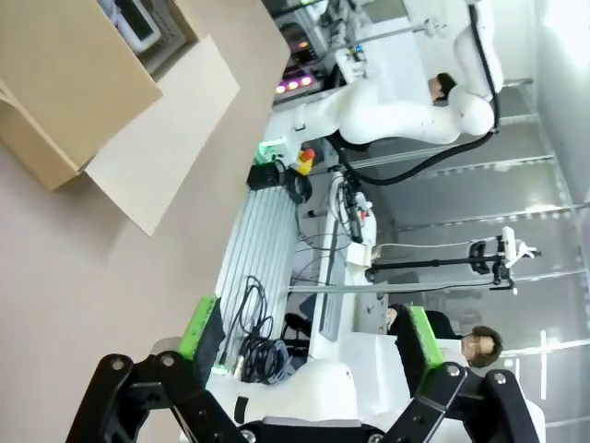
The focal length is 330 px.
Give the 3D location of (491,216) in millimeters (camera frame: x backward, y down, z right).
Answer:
(-2848, -95, 1898)

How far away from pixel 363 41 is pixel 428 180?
1.952m

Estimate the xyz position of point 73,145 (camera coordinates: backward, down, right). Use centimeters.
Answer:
(-28.6, -8.4, -23.0)

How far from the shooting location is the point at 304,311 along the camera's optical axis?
3.938ft

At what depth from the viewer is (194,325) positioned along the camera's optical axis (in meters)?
0.125

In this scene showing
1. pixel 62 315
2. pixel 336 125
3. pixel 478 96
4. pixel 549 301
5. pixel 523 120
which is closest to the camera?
pixel 62 315

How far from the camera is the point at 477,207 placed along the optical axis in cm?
294.9

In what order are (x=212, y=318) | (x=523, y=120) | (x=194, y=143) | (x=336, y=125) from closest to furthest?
(x=212, y=318)
(x=194, y=143)
(x=336, y=125)
(x=523, y=120)

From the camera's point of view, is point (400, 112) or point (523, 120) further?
point (523, 120)

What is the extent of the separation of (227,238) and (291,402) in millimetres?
341

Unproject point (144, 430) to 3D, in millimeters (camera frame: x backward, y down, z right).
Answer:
(-414, 317, -235)

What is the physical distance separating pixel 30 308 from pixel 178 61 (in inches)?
15.67

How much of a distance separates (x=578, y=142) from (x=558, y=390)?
7.274 feet

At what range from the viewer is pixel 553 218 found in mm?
2509

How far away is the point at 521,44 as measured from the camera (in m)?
2.672

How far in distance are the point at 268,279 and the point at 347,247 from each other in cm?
43.2

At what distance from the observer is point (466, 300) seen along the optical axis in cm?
264.7

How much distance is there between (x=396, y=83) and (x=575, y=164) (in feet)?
6.728

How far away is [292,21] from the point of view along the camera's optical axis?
166.0 centimetres

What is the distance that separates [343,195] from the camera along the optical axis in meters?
1.391

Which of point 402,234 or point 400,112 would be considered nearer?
point 400,112

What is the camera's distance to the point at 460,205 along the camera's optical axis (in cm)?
304.5

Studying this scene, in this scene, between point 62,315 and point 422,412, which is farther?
point 62,315
